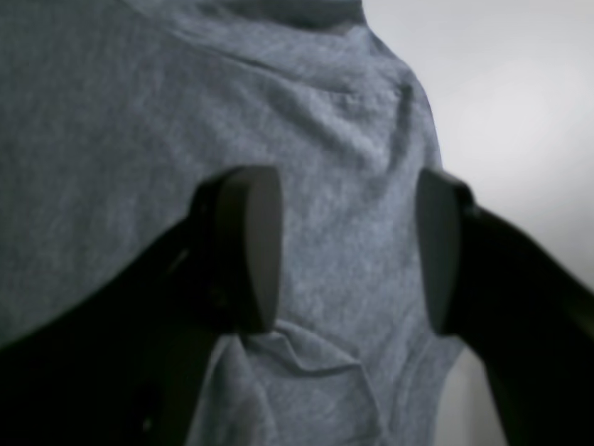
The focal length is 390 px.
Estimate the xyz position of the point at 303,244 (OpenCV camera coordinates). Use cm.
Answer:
(0.5, 1.3, 23.4)

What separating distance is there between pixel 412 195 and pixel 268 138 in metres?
0.101

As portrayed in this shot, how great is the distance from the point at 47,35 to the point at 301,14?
14.5 centimetres

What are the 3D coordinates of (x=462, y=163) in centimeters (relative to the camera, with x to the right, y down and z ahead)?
(12.0, -4.3, 26.8)

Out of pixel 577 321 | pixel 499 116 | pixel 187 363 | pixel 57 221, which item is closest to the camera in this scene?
pixel 577 321

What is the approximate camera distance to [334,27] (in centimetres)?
26.6

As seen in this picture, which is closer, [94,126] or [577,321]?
[577,321]

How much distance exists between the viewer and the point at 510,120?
0.934 ft

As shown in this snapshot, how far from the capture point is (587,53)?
31.7 cm

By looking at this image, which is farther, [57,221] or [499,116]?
[499,116]

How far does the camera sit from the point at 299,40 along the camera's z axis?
10.18 inches

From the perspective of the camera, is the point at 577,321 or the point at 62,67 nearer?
the point at 577,321

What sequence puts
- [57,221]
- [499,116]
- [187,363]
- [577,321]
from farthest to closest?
[499,116], [57,221], [187,363], [577,321]

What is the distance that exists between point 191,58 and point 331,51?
0.089m

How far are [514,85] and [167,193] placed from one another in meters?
0.270

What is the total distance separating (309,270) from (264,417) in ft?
0.269

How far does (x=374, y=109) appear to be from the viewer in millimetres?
260

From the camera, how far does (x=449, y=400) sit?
0.768ft

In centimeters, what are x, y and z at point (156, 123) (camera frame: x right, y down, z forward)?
(-7.7, -5.6, 23.0)

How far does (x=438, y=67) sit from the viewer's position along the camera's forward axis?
279 millimetres

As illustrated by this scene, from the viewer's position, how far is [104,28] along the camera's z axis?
0.769 feet

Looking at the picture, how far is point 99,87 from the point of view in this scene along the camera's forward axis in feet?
0.747

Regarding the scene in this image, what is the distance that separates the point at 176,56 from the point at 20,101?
82 millimetres
